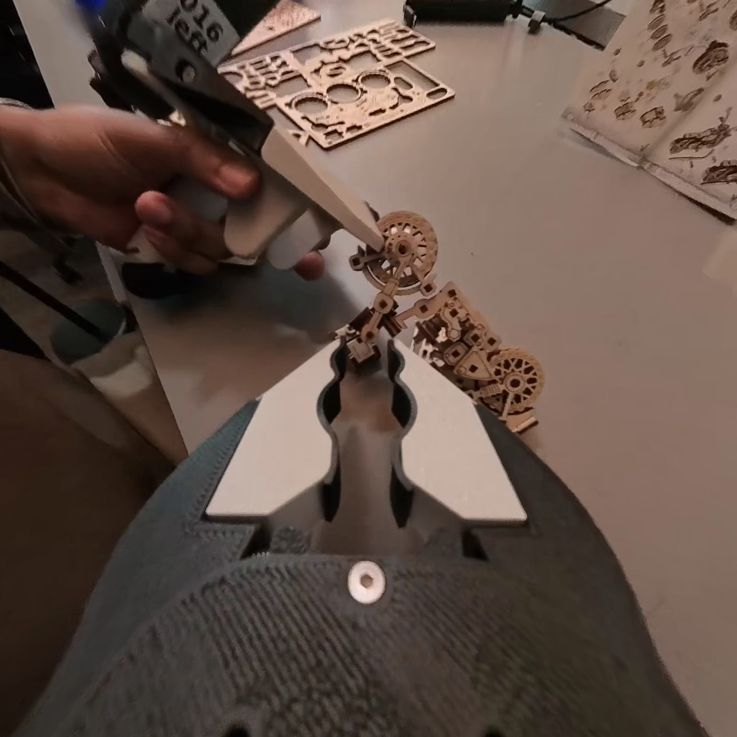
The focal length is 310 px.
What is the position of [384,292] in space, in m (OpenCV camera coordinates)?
(0.008, -0.036, 0.148)

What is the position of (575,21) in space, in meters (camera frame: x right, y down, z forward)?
(0.276, -0.463, 0.412)

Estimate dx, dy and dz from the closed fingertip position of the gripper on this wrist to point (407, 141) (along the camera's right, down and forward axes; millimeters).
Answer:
(37, -200, 140)

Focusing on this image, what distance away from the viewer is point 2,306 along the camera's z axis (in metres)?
1.08

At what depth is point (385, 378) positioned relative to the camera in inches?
7.39

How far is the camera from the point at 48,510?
140 millimetres

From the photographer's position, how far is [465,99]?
32.7 centimetres

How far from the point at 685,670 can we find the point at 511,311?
0.619ft

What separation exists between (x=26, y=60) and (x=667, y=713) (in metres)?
1.30

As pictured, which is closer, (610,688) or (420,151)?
(610,688)

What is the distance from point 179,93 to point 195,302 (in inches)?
4.39

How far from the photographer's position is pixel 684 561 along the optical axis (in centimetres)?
14.9

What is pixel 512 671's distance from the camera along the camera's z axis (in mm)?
41

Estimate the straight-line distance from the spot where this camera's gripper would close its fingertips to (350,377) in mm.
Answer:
42

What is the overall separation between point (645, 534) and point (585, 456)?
42 millimetres

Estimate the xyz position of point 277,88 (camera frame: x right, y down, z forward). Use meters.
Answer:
(-0.096, -0.296, 0.328)

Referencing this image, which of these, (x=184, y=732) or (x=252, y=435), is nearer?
(x=184, y=732)

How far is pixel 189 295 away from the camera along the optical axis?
0.693 ft

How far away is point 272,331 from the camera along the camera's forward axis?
0.20 meters

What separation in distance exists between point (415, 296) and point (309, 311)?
0.239ft

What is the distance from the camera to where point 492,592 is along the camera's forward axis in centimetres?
4.9

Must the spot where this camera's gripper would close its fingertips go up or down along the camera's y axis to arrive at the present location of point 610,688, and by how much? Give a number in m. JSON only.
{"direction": "down", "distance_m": 0.056}

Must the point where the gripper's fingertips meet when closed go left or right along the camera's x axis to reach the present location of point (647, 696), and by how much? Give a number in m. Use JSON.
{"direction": "right", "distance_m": 0.038}

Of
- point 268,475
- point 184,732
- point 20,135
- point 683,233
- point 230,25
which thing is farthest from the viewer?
point 683,233

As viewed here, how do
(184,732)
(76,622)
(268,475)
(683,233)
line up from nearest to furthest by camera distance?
(184,732)
(268,475)
(76,622)
(683,233)

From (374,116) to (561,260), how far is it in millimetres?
232
